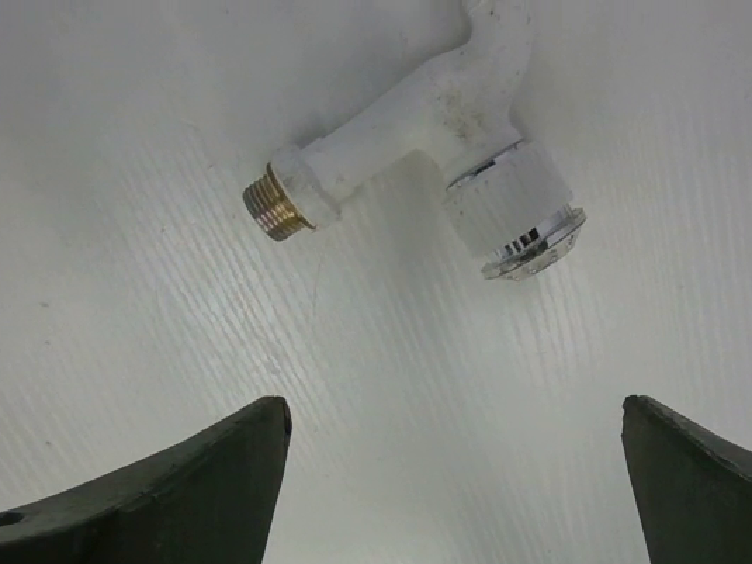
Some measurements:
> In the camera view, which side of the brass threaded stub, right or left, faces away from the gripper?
Left.
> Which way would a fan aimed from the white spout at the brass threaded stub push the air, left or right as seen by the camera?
Left.
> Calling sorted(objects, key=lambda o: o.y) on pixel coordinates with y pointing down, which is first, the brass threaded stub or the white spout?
The white spout.
